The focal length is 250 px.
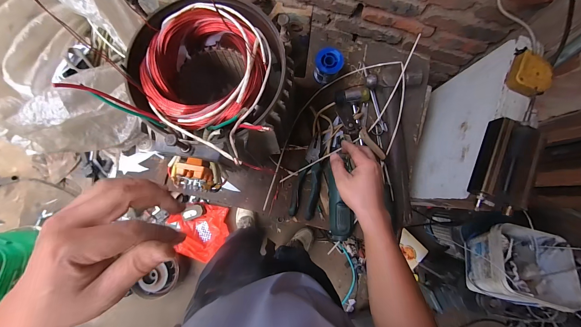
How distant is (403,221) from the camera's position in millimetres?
532

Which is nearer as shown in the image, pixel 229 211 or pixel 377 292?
pixel 377 292

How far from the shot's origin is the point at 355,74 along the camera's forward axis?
0.618 metres

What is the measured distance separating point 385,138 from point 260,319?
0.445 meters

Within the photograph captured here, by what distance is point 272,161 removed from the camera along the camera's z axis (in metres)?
0.584

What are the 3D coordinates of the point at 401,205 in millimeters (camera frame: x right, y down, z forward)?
(239, 91, 536)

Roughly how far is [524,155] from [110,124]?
74.6 centimetres

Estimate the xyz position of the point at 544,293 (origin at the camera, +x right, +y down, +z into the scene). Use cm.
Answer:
(79.1, 40.5, 77.9)

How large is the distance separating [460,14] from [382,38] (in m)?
0.222

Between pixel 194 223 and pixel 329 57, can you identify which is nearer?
pixel 329 57

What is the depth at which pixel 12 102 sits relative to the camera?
0.441m

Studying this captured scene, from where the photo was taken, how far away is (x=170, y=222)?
1.339 meters

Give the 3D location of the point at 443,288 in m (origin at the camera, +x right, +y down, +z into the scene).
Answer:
(0.620, 0.503, 1.010)

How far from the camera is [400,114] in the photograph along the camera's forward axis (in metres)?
0.553

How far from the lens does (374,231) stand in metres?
0.379

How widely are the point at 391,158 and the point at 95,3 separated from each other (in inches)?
24.31

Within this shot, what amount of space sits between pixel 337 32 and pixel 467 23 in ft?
1.250

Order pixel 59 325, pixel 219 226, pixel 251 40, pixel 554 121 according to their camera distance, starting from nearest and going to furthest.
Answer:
pixel 59 325 → pixel 251 40 → pixel 554 121 → pixel 219 226

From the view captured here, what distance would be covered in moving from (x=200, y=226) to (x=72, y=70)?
3.433ft

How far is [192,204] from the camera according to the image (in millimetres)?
1319

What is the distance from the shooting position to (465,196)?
47.2 centimetres

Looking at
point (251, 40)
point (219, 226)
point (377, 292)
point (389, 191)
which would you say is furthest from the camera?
point (219, 226)

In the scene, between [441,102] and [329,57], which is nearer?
[329,57]
